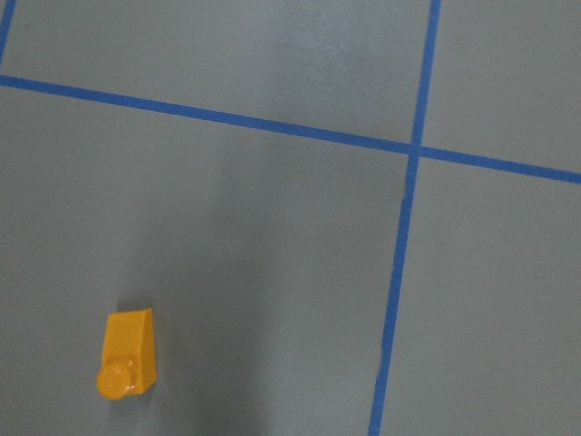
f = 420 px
**For this photo, is the surface at (351,316) or the surface at (107,381) closer to the camera?**
The surface at (107,381).

**Find the real distance, not the image one, between the surface at (426,302) and the surface at (545,323). [inches]**
4.3 in.

**Straight-line distance, the surface at (43,42) to the surface at (351,316) in inches?**
15.2 in.

**Depth of the surface at (545,323) from the viewer in inches?**
14.8 in.

**What's the depth of the surface at (258,267) in this frame in inches?**
14.9 in.

**How far does the surface at (432,401) sit from the surface at (107,381) in inches?**
10.6 in.

